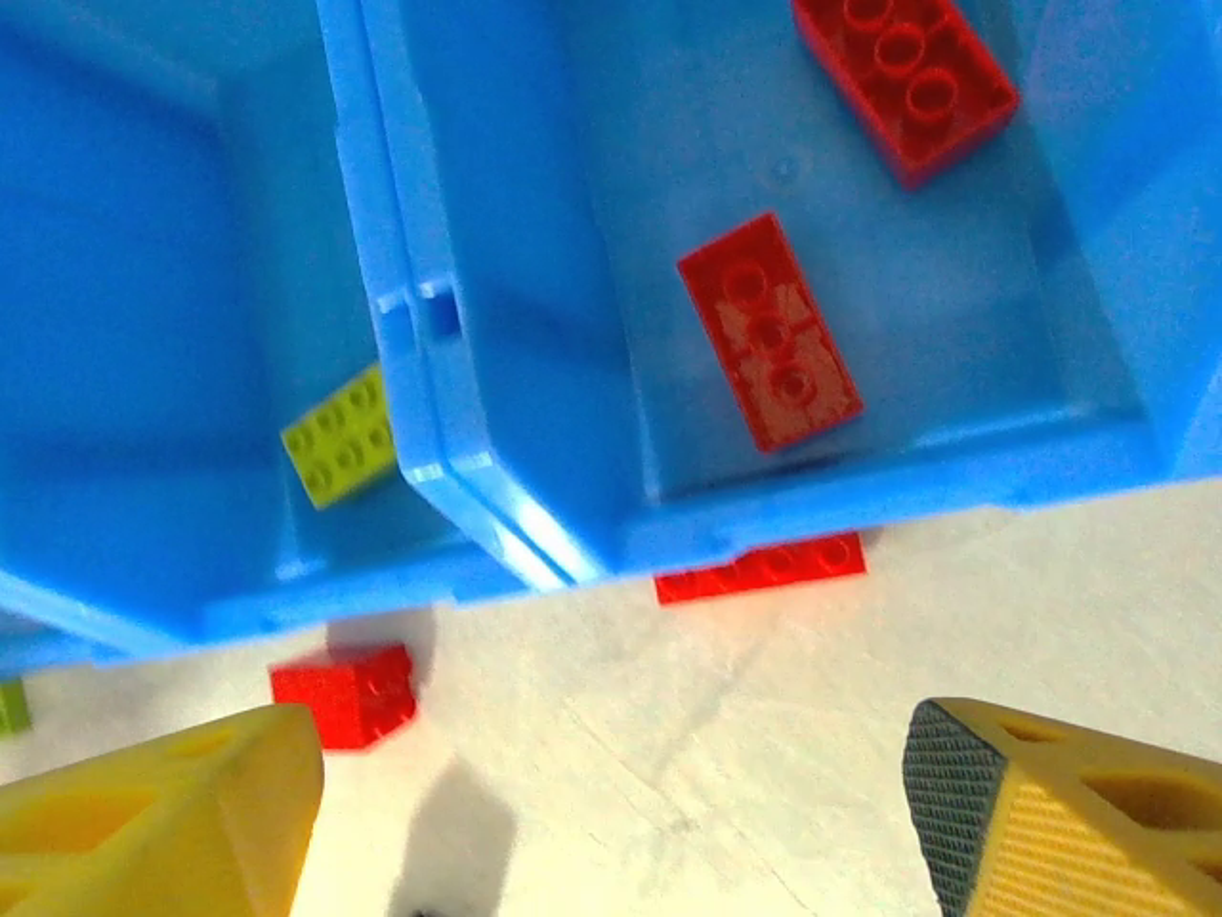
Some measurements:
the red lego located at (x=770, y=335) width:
1.2 in.
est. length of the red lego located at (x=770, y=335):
2.5 in.
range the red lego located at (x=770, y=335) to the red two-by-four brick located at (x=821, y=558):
2.6 in.
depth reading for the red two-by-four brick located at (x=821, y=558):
8.5 in.
